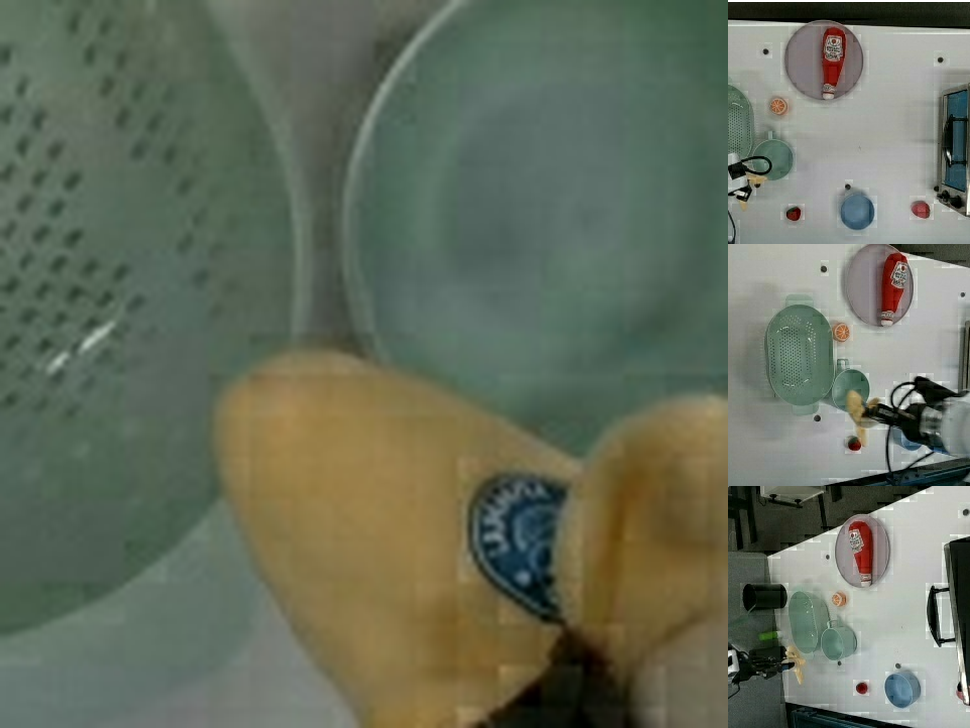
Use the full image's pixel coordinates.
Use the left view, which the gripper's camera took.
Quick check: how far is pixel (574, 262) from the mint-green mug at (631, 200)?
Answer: 21 mm.
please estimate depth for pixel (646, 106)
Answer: 398 mm.
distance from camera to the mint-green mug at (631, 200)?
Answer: 400 mm.
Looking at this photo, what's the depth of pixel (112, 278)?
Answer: 402 mm.
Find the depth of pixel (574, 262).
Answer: 400 mm.
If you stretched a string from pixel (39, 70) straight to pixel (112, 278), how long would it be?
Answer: 53 mm.
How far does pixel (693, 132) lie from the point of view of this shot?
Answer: 396 mm.
